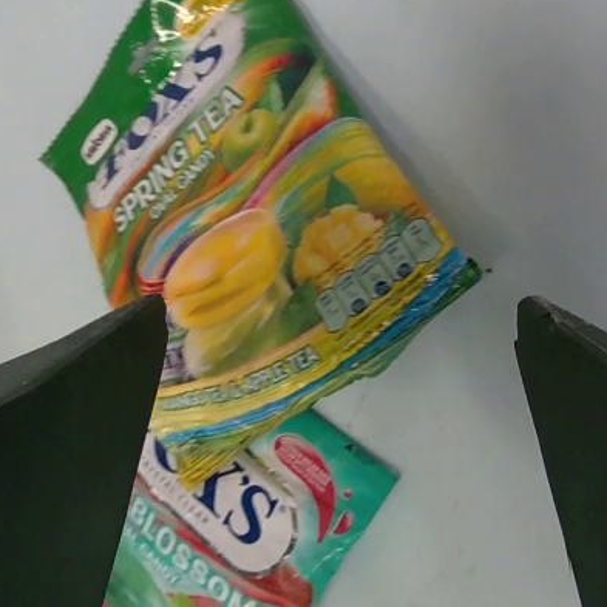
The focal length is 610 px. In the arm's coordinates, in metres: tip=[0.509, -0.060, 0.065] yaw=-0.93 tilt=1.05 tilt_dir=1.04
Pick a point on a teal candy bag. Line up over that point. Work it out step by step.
Teal candy bag: pixel (263, 536)
Going straight down, the gripper lands at: (377, 304)
Offset right in the picture ≈ -0.054 m
Offset up in the picture ≈ -0.081 m
Picture right, in the arm's axes = (cos(yaw), sin(yaw)) = (cos(-0.93), sin(-0.93)) = (0.598, -0.802)
Picture up, in the arm's axes = (-sin(yaw), cos(yaw)) = (0.802, 0.598)
Move = offset right · picture right + offset up · picture up = -0.054 · (0.598, -0.802) + (-0.081) · (0.802, 0.598) = (-0.097, -0.005) m
Goal = tip + move = (0.509, -0.060) + (-0.097, -0.005) = (0.412, -0.065) m
Length of the move = √((-0.097)² + (-0.005)²) = 0.097 m
Lined up before moving (within 0.02 m)? 0.097 ≥ 0.02, so no
